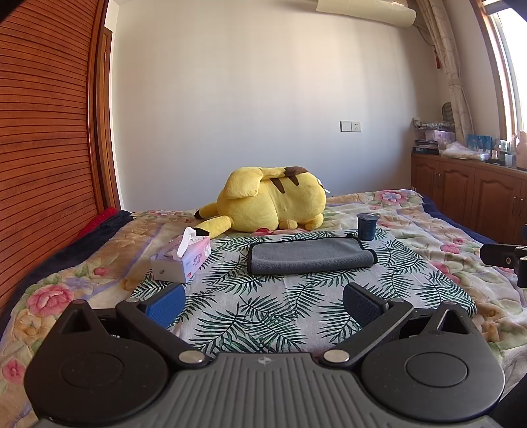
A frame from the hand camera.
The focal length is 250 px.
The dark blue cup is the target; the vertical direction the palm-leaf cloth at [250, 316] needs to travel in the image is up.
The side of the image the palm-leaf cloth at [250, 316] must move toward to reach the dark blue cup is the right.
The photo shows the dark blue cup, relative to the tissue box at [183, 260], on the right.
The yellow plush toy lies, in relation to the tissue box at [183, 260], on the right side of it in the image.
In image terms, the vertical direction the palm-leaf cloth at [250, 316] must move to reach the yellow plush toy is up.
the depth move for the yellow plush toy to reach the palm-leaf cloth at [250, 316], relative to the camera, is closer
Compared with the tissue box at [183, 260], the yellow plush toy is, in distance from the camera, farther.
the dark blue cup is the destination; in depth from the camera, the palm-leaf cloth at [250, 316] goes farther
